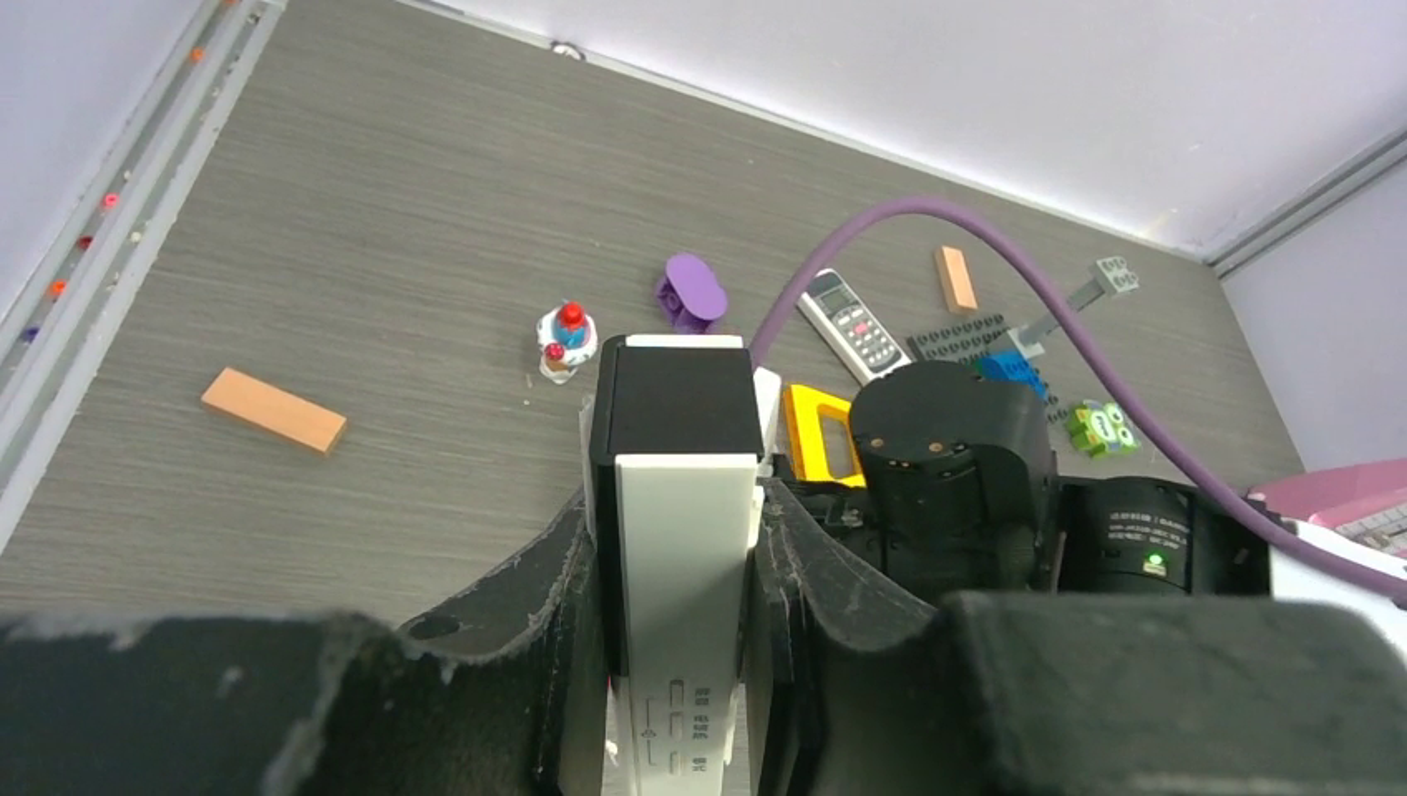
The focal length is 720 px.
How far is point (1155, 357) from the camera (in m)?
0.799
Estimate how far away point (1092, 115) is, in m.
0.785
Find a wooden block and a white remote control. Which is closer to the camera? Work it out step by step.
Wooden block: at (236, 397), depth ≈ 42.0 cm
White remote control: at (837, 314), depth ≈ 62.6 cm
Compare the depths: 42.0 < 62.6
Answer: wooden block
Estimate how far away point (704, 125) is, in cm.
71.4
